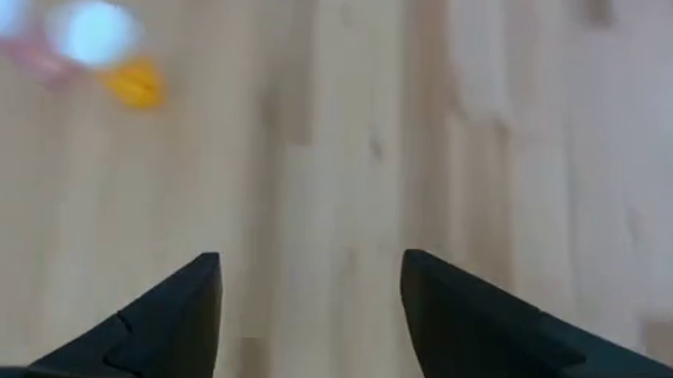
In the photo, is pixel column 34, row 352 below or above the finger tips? Below.
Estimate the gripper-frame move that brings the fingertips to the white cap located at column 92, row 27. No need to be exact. Left: 8 centimetres, up: 5 centimetres, forward: 10 centimetres.
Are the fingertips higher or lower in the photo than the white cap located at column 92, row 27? Lower.
